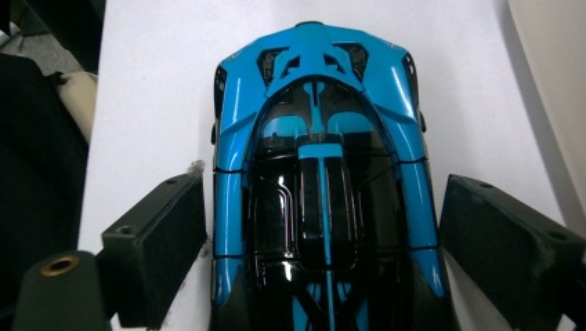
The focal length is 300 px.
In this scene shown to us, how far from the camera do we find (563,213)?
101 mm

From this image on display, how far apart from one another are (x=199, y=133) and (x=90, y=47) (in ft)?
1.222

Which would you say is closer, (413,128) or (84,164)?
(413,128)

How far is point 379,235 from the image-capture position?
6.8 cm

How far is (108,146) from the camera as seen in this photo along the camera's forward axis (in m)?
0.123

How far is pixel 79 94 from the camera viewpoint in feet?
0.791

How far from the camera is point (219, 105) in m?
0.089

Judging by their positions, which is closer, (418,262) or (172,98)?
(418,262)

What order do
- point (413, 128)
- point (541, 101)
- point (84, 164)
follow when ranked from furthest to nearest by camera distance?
point (84, 164), point (541, 101), point (413, 128)

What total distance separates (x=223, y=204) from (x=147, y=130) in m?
0.069

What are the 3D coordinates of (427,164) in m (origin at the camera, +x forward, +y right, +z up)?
(0.079, 0.036, 0.000)

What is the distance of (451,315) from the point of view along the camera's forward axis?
6.3 centimetres

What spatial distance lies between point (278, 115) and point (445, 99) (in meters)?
0.072

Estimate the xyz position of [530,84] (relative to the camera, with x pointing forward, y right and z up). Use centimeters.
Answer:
(11.8, 9.4, 3.2)

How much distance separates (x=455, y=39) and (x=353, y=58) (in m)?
0.067

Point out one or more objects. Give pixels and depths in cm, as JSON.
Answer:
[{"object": "car", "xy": [318, 138], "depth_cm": 7.4}]

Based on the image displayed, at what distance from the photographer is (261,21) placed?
0.453 feet

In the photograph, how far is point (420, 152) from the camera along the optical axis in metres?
0.081
